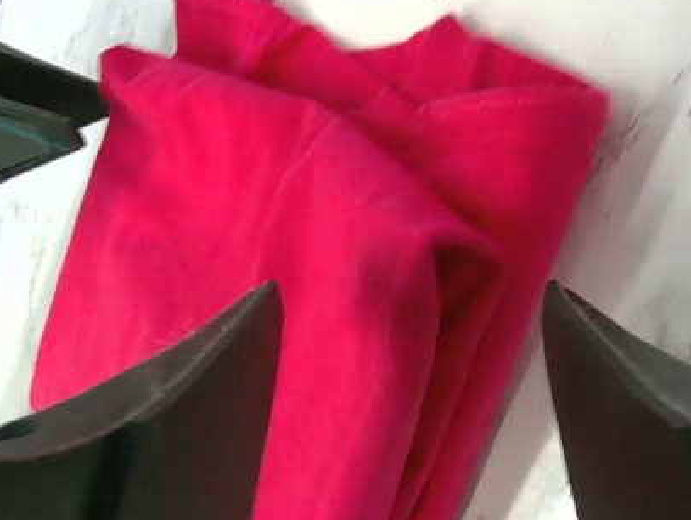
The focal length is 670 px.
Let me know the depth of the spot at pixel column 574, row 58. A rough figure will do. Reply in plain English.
The camera is 179 mm from the spot at pixel column 574, row 58.
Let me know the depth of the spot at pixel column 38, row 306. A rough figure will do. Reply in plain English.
The camera is 444 mm from the spot at pixel column 38, row 306.
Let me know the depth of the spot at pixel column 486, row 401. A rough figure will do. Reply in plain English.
The camera is 168 mm from the spot at pixel column 486, row 401.
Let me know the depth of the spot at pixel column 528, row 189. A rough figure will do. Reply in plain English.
The camera is 154 mm from the spot at pixel column 528, row 189.
